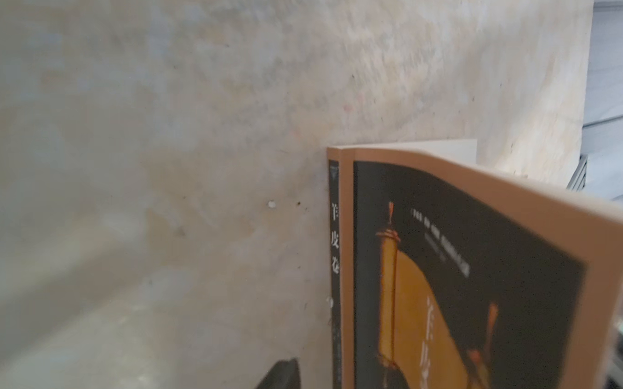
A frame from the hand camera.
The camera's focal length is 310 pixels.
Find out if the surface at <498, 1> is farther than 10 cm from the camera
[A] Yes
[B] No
[A]
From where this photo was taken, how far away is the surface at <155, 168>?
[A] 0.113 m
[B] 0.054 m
[A]
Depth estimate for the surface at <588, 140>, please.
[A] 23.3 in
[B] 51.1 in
[A]
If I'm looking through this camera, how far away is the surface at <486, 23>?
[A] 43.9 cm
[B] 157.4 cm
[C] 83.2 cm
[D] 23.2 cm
[D]
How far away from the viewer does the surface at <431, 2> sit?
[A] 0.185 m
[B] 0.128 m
[A]
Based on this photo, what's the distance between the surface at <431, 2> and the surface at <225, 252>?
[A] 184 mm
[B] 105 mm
[A]
